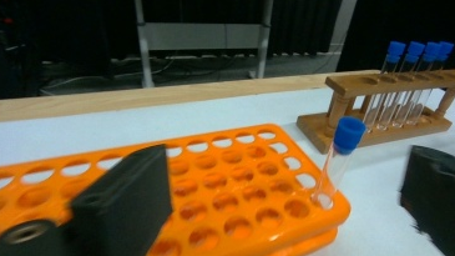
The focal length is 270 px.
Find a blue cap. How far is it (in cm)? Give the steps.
Location: (350, 128)
Edges: (339, 151), (356, 117)
Apparent size = sqrt((356 - 339)^2 + (151 - 117)^2) = 38 px
True size ≈ 2.2 cm
Distance = focal length * true size / apparent size = 270 * 2.2 / 38 = 15.6 cm
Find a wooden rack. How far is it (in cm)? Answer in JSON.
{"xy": [350, 86], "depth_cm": 28.5}
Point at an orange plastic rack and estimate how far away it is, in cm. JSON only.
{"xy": [246, 222], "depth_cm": 17.8}
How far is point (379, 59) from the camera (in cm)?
133.6
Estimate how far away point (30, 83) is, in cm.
138.4
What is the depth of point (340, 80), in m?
0.297
